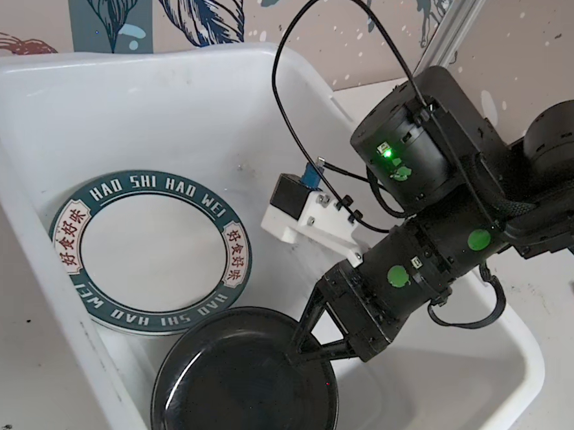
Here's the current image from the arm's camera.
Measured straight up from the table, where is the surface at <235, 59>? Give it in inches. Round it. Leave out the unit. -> 6
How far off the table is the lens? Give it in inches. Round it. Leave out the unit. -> 16
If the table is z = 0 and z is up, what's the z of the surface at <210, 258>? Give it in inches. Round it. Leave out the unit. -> 1
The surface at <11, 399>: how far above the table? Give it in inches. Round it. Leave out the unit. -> 0
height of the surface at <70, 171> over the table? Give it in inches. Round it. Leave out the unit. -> 2
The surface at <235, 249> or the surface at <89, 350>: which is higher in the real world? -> surface at <89, 350>
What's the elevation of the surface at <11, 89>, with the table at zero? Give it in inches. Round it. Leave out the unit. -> 5
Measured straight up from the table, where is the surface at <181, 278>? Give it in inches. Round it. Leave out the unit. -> 1
